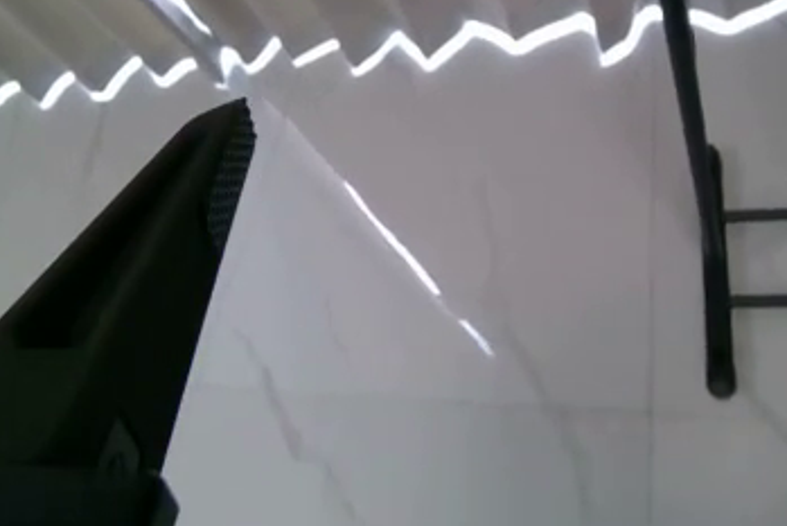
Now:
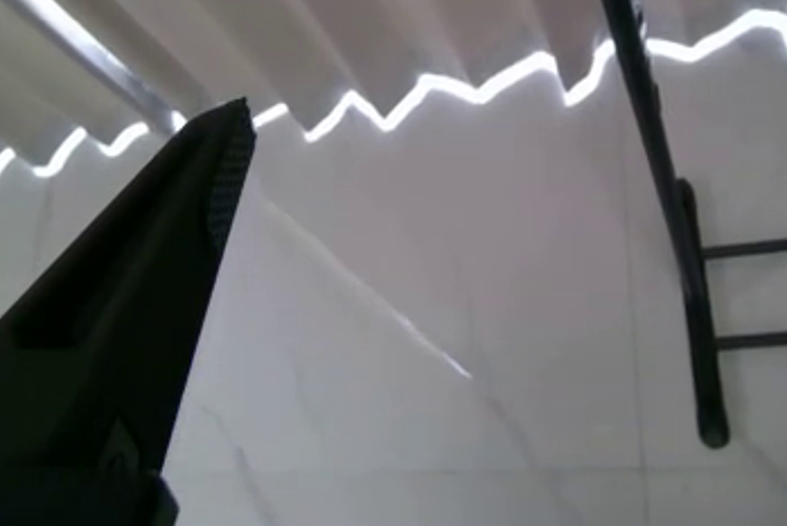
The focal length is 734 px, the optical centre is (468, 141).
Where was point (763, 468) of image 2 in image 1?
[766, 419]
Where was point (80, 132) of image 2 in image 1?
[136, 60]
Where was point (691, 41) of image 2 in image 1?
[729, 15]
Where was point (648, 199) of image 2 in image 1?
[677, 160]
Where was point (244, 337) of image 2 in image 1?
[278, 265]
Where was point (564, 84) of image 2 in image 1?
[602, 46]
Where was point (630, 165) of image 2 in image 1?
[661, 129]
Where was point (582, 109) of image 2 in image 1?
[617, 72]
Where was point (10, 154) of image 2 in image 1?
[70, 77]
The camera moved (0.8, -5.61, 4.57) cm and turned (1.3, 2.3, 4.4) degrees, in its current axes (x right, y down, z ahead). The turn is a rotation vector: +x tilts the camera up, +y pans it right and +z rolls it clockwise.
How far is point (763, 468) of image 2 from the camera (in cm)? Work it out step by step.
Match in image 1: (766, 419)
Lens distortion: small
With the camera's turn undone = (766, 419) rotated by (-1.3, -2.3, -4.4) degrees = (755, 411)
Disparity in y = 411 − 468 = -57 px
Pixels from centre = 411 − 141 = 270 px
Depth = (focal length × move down − pixels from centre × move ahead) ÷ disparity = (734 × (-5.61) − 270 × 4.57) ÷ (-57) = (-4117.74 − 1233.9) ÷ (-57) = -5351.64 ÷ (-57) = 93.9 cm
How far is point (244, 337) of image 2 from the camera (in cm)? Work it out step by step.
Match in image 1: (278, 265)
Lens distortion: small
With the camera's turn undone = (278, 265) rotated by (-1.3, -2.3, -4.4) degrees = (256, 299)
Disparity in y = 299 − 337 = -38 px
Pixels from centre = 299 − 141 = 158 px
Depth = (focal length × move down − pixels from centre × move ahead) ÷ disparity = (734 × (-5.61) − 158 × 4.57) ÷ (-38) = (-4117.74 − 722.06) ÷ (-38) = -4839.8 ÷ (-38) = 127.4 cm
